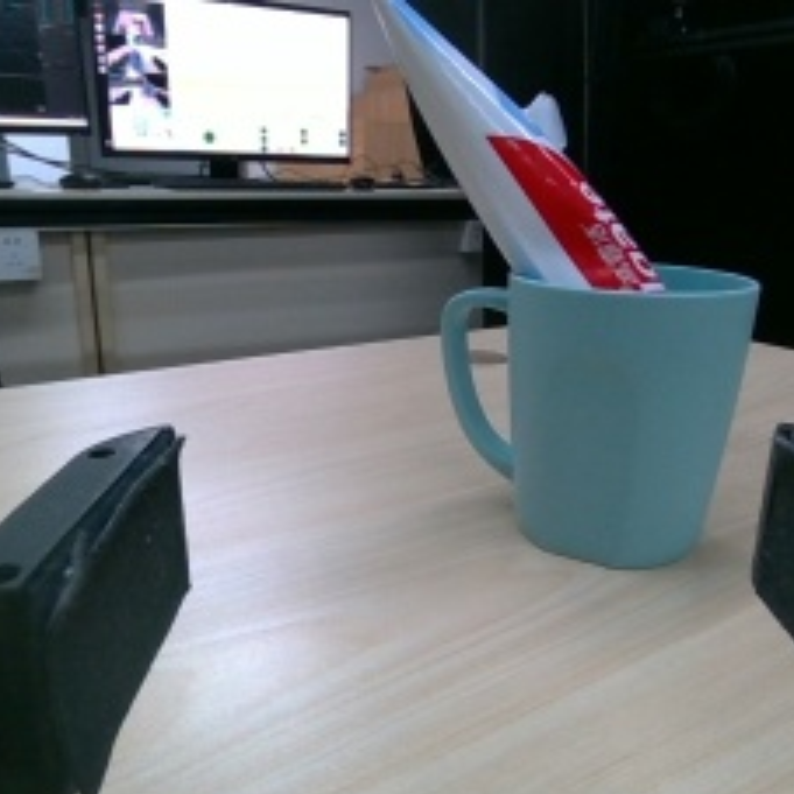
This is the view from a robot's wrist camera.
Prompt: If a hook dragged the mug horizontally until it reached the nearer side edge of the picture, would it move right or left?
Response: right

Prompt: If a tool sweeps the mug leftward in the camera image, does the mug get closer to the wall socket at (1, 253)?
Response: yes

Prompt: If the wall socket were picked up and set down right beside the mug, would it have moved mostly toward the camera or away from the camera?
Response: toward the camera

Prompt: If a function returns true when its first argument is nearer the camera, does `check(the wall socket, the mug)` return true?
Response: no

